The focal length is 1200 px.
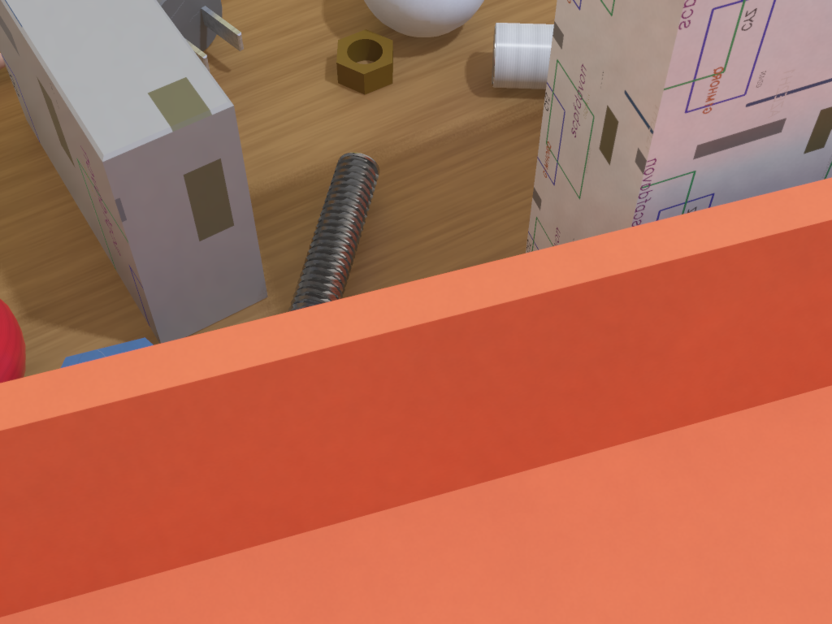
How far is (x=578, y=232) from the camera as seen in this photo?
26.6cm

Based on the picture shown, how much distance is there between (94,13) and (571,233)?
0.382 feet

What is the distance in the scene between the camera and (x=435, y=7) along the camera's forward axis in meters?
0.34

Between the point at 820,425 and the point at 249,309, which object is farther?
the point at 249,309

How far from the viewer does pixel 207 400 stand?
0.698 feet

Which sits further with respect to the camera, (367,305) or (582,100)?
(582,100)

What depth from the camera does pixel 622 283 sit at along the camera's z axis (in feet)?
0.73

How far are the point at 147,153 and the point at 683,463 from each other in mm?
139

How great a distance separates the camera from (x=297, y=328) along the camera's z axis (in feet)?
0.70

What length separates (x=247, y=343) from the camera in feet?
0.69

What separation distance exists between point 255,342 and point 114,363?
0.97 inches

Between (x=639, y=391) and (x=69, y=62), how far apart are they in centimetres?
14.2

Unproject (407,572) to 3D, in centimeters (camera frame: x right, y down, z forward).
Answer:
(-0.2, 5.7, 26.3)

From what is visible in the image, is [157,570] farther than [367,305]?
Yes

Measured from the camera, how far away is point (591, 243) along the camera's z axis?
0.22 metres

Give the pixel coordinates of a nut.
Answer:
[364, 51]

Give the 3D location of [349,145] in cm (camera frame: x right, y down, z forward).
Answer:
(-1.9, -4.7, 33.8)

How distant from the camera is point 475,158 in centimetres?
33.5
